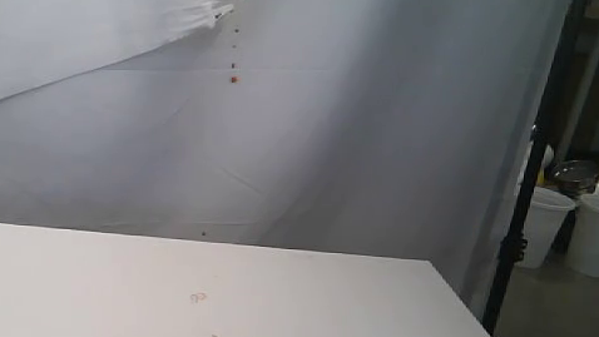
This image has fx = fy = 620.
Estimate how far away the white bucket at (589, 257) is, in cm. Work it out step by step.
Real size ≈ 33.5 cm
Edge pixels: (589, 194), (589, 274)
Apparent size = 274 − 194 = 80 px
Distance from the camera = focal length × real size / apparent size = 620 × 33.5 / 80 = 259.6 cm
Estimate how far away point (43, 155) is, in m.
0.938
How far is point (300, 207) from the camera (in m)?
1.001
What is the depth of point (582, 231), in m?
2.602
